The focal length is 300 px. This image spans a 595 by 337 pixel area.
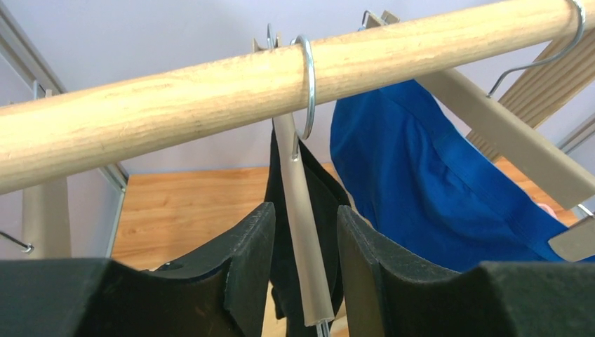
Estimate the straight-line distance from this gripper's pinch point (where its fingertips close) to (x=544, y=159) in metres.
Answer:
0.18

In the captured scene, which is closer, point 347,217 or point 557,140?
point 347,217

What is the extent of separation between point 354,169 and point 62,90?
51.2 cm

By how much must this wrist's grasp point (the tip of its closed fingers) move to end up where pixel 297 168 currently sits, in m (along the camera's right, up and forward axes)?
(-0.003, 0.020, 0.038)

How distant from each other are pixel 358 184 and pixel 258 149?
1.244ft

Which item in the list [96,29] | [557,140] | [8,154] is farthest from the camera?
[557,140]

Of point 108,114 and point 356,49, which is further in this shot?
point 356,49

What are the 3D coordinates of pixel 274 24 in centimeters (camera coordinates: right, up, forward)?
(-4.4, 23.0, 47.0)

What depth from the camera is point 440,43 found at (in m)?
0.14

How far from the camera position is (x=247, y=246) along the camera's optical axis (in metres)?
0.09

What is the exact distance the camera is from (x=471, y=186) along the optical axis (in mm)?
287

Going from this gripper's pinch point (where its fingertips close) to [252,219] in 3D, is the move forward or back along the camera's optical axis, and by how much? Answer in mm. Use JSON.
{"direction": "back", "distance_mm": 30}

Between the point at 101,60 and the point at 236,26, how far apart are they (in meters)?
0.23

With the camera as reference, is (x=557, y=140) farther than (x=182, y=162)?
Yes

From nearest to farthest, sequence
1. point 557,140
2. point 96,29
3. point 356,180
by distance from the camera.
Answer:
1. point 356,180
2. point 96,29
3. point 557,140

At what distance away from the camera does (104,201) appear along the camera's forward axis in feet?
2.19

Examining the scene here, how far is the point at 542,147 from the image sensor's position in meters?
0.21

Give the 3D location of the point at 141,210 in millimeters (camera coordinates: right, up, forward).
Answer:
(-368, -90, 686)

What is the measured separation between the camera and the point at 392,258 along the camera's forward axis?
0.08 metres

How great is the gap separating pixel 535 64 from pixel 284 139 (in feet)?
0.81

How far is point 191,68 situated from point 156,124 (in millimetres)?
25

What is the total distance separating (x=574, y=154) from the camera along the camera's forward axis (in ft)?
2.74

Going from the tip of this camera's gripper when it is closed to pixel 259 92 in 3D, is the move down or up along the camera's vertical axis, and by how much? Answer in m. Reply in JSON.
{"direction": "up", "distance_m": 0.049}

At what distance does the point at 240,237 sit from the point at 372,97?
0.852ft

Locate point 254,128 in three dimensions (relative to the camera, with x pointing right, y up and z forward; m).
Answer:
(-0.106, 0.095, 0.664)

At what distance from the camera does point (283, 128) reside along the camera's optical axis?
7.74 inches

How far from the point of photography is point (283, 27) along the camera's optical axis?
47.6 centimetres
